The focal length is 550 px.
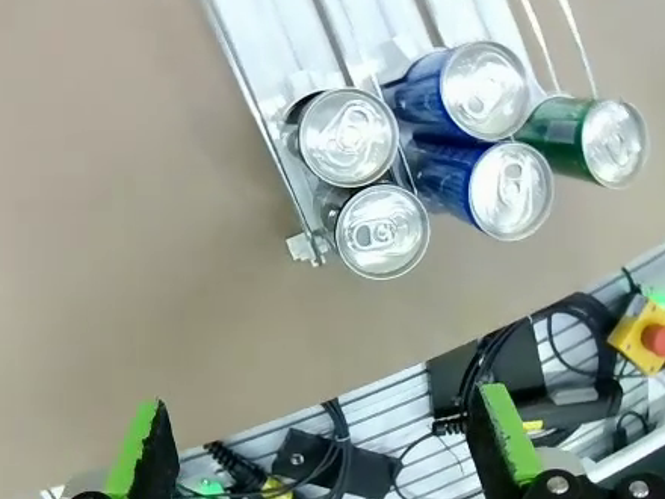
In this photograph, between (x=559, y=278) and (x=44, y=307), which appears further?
(x=559, y=278)

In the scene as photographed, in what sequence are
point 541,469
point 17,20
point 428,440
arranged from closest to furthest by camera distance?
point 541,469 < point 17,20 < point 428,440

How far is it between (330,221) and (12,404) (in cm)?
32.0

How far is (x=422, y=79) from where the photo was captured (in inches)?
11.52

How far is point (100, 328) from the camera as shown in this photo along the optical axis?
40.7 cm

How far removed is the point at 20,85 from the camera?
353 millimetres

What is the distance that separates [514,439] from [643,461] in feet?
2.342

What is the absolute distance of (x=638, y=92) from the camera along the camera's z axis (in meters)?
0.436

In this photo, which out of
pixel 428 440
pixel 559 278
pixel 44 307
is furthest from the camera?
pixel 428 440

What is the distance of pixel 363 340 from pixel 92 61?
304 millimetres

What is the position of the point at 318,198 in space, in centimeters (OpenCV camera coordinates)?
(-1.0, -3.6, 39.3)

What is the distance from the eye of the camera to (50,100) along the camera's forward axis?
361mm

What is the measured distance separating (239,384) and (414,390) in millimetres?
264

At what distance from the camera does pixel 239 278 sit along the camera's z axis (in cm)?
41.6

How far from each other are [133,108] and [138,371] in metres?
0.210

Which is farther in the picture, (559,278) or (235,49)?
(559,278)

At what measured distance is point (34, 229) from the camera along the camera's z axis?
380 mm

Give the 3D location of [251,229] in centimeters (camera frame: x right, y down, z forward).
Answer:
(-6.0, -1.5, 40.8)

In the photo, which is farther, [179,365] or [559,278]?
[559,278]

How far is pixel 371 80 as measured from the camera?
388mm

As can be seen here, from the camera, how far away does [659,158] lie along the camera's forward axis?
45.5cm

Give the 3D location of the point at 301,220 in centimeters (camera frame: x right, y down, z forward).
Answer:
(-2.3, -2.2, 40.5)

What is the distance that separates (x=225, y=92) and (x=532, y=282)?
0.980 ft
